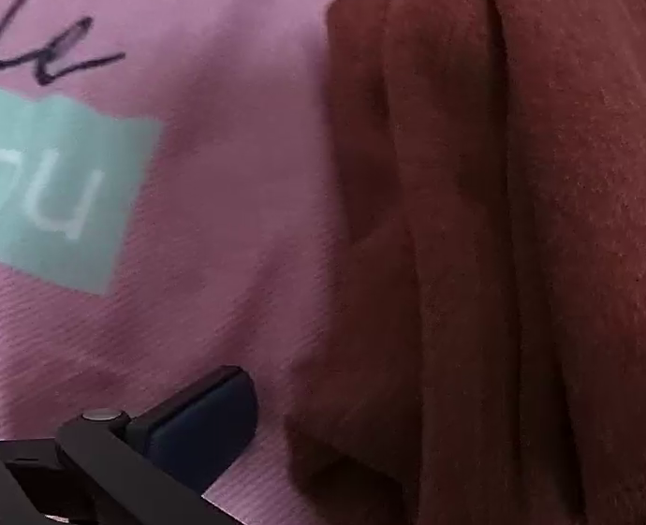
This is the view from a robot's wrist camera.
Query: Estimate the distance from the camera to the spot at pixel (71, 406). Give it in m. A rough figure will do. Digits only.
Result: 0.15
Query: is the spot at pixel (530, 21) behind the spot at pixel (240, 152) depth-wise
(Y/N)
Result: N
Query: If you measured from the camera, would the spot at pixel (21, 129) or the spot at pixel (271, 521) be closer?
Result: spot at pixel (271, 521)
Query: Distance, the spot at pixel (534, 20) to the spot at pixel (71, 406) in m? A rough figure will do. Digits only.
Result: 0.13
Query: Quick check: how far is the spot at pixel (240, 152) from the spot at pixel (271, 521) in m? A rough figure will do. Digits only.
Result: 0.09
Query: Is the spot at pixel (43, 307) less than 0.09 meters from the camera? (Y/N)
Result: N
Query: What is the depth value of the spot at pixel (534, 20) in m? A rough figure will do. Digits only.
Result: 0.14
